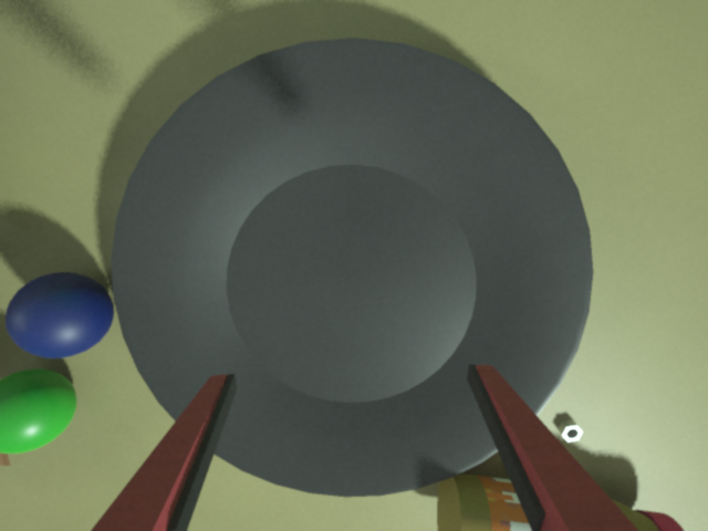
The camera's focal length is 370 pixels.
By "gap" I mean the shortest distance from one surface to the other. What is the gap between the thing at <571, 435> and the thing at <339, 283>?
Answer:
3.4 centimeters
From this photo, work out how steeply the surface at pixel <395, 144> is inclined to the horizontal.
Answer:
20 deg
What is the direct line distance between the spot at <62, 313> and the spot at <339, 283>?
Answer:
12.1 centimeters
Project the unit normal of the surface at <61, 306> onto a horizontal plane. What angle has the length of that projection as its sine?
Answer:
48 deg
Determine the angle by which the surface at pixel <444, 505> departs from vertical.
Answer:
0 deg
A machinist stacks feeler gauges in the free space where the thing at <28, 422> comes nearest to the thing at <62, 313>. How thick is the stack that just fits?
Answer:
2.0 centimeters
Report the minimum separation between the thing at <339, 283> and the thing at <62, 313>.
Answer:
0.6 centimeters
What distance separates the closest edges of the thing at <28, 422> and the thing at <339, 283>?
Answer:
4.4 centimeters
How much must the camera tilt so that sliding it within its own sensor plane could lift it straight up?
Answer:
75 deg
